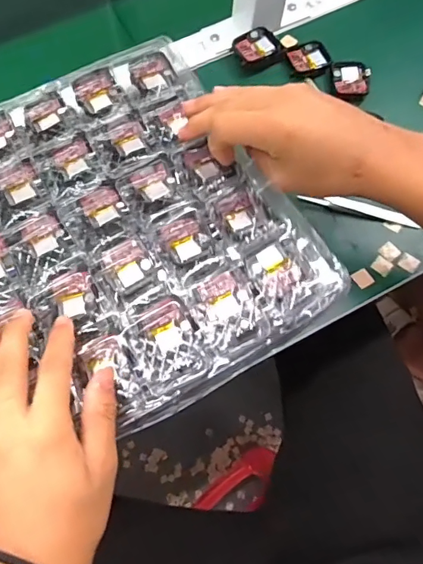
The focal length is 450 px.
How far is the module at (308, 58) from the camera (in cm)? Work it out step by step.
Opposite edges: (286, 58), (331, 58)
Real span ≈ 4.8 cm
Span in pixels = 331 - 286 = 45 px
Distance = focal length · real span / span in pixels = 450 · 4.8 / 45 = 48.0 cm
